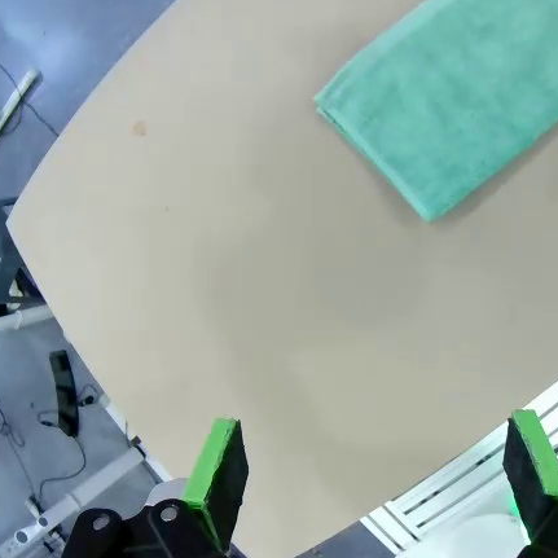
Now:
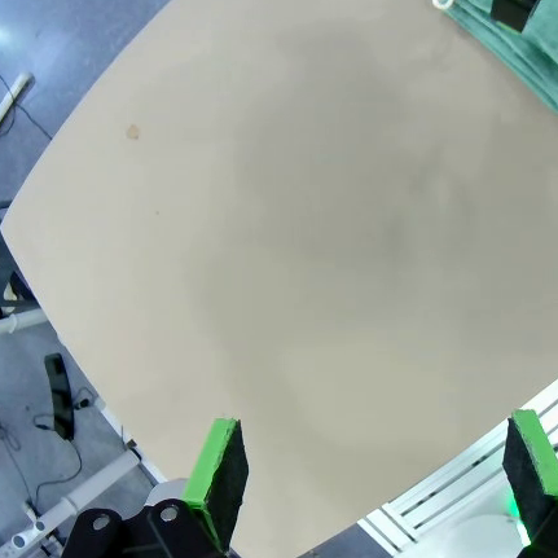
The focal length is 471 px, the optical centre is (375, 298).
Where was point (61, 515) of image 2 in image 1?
[64, 512]
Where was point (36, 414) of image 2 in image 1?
[41, 411]
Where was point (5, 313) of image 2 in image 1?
[11, 310]
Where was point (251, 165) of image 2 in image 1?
[257, 161]
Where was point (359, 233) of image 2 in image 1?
[364, 230]
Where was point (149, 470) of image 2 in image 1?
[153, 467]
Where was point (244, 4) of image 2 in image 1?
[250, 2]
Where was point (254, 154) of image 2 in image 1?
[260, 151]
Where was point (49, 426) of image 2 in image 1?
[54, 423]
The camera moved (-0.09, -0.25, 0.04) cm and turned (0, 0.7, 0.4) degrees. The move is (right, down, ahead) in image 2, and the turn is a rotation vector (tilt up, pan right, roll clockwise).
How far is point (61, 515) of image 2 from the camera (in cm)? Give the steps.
Same point in image 1: (64, 512)
Lens distortion: too large to triangulate
Depth ≈ 102.8 cm
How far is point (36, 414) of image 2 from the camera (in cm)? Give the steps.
Same point in image 1: (41, 411)
Lens distortion: too large to triangulate
Depth ≈ 161.0 cm
